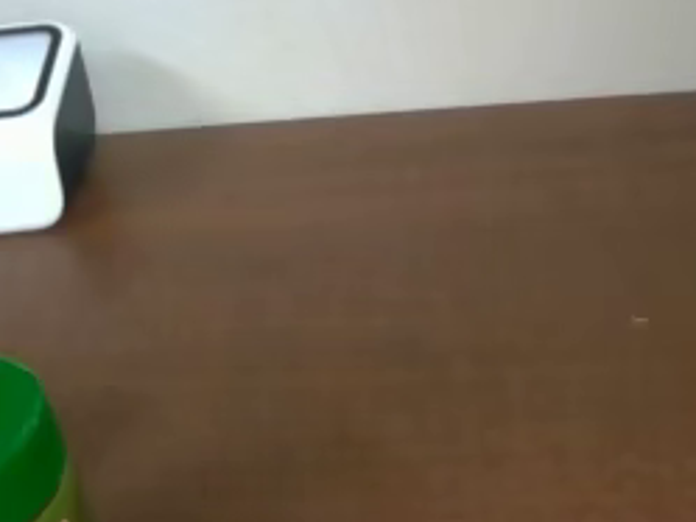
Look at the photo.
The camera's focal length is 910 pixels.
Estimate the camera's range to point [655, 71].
60.8 cm

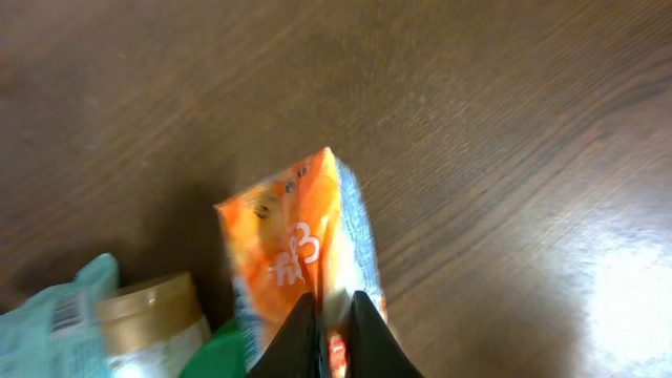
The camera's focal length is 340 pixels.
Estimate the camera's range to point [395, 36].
22.1 cm

